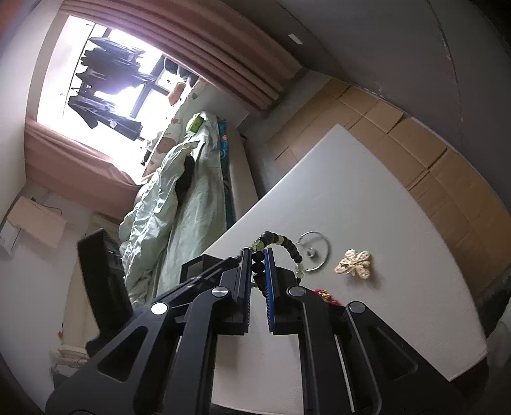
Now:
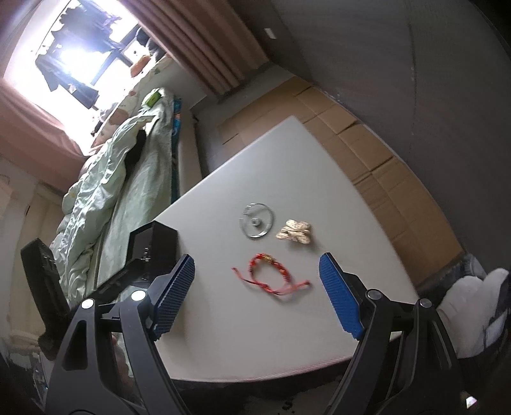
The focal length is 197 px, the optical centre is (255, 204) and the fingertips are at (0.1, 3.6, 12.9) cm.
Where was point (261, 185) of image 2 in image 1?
[313, 209]
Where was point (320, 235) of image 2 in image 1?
[381, 265]
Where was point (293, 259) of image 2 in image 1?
[353, 296]
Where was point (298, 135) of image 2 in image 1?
[345, 144]
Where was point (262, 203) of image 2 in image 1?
[316, 231]
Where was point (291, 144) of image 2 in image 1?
[338, 158]
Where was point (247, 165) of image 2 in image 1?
[297, 188]
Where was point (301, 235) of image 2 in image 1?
[360, 269]
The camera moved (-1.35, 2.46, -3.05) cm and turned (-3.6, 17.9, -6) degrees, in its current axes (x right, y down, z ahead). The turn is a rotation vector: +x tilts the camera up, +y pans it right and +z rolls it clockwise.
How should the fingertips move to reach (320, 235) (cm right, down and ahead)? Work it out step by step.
In image 1: (381, 265)
Lens distortion: too large to triangulate
Depth by eye ≈ 22.3 cm
Right of the camera ≈ 7.7 cm
Down from the camera ≈ 3.6 cm
From the fingertips = (right, down, depth) - fingertips = (7.7, 3.6, 22.3) - (0.1, 3.6, 12.9) = (7.6, 0.0, 9.4) cm
Between the fingers? no
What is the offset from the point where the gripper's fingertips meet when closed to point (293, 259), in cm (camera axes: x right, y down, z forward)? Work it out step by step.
In image 1: (353, 296)
Lens distortion: too large to triangulate
Depth by eye ≈ 22.9 cm
Right of the camera ≈ 4.6 cm
Down from the camera ≈ 6.6 cm
From the fingertips = (right, down, depth) - fingertips = (4.6, 6.6, 22.9) - (0.1, 3.6, 12.9) = (4.5, 3.0, 10.0) cm
Between the fingers? no
